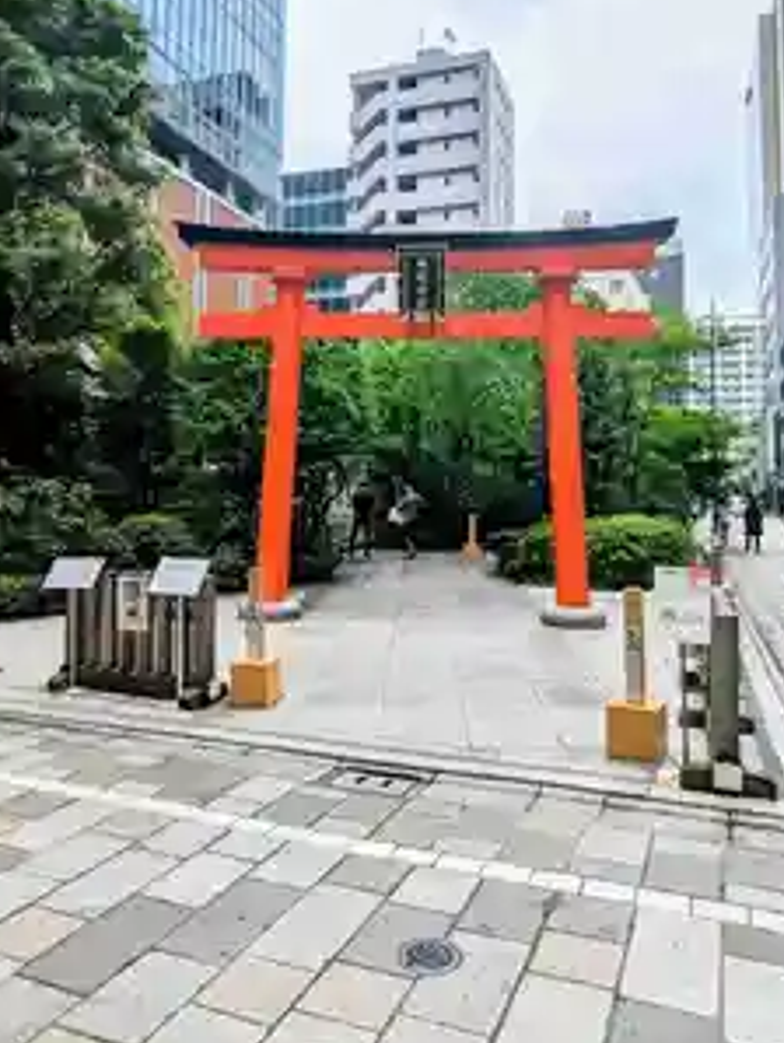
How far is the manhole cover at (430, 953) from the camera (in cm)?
331.3
